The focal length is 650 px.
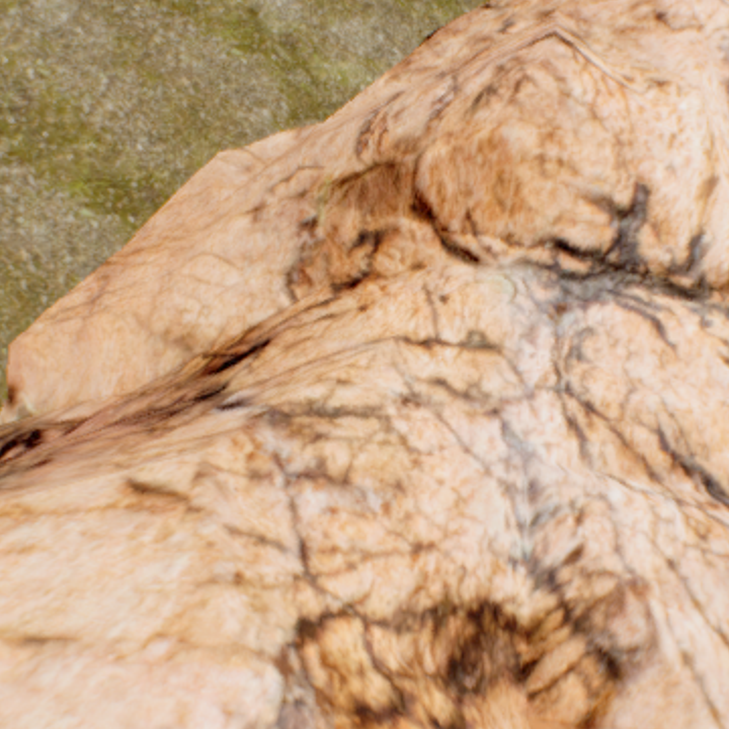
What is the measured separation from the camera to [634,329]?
550cm

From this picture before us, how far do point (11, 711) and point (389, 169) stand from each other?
509cm

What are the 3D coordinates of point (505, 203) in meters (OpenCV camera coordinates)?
(1.29, -1.48, 5.72)

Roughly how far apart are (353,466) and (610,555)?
5.57ft

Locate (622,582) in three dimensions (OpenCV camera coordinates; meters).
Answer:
(1.57, 1.29, 4.06)

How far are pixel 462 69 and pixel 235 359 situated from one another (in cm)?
387

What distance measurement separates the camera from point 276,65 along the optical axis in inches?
347

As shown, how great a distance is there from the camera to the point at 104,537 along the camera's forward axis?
3.16m

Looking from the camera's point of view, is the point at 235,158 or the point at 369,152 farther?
the point at 235,158

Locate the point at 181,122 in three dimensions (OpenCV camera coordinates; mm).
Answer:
(-2453, -3280, 8458)

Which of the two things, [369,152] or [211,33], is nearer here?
[369,152]

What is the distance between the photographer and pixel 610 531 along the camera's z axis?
4.28 meters

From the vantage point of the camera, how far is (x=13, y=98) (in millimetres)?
8216

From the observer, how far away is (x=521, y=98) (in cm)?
555

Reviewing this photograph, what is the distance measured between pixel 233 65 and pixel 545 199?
17.8 ft

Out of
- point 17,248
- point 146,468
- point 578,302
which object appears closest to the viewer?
point 146,468

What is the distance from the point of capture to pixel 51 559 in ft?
9.96

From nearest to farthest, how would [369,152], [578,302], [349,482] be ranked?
[349,482], [578,302], [369,152]

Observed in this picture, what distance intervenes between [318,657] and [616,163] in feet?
15.2

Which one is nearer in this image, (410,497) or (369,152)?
(410,497)

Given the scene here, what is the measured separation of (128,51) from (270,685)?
862 cm

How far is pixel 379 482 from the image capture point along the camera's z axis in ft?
13.5

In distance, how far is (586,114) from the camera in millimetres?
5522
